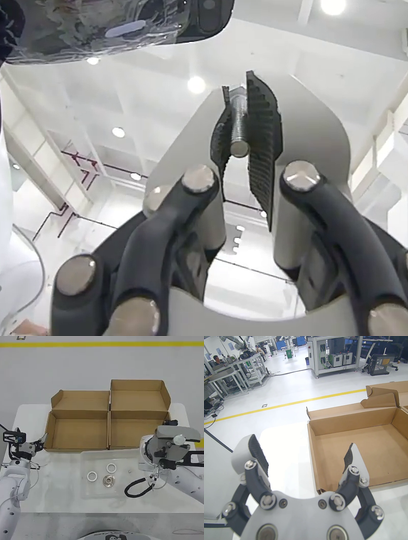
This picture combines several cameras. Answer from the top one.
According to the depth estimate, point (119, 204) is 27.3 ft from the camera.
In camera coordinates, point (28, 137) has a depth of 21.5 ft.
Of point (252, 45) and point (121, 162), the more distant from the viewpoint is point (121, 162).
